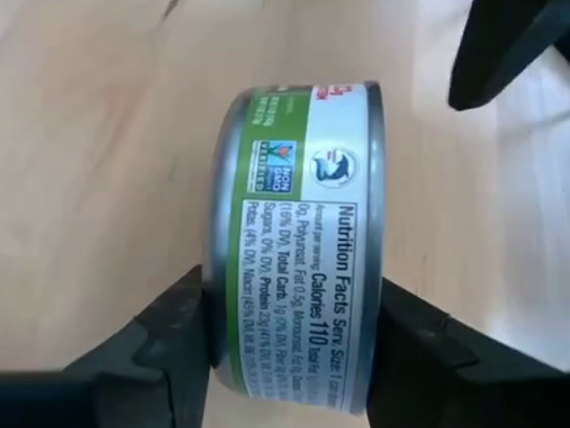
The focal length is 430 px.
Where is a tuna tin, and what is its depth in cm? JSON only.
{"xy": [292, 258], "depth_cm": 8.1}
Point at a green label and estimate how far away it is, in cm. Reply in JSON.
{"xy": [272, 148], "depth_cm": 8.7}
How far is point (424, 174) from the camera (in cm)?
23.4
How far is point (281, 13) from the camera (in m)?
0.202
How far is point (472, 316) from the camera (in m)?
0.226
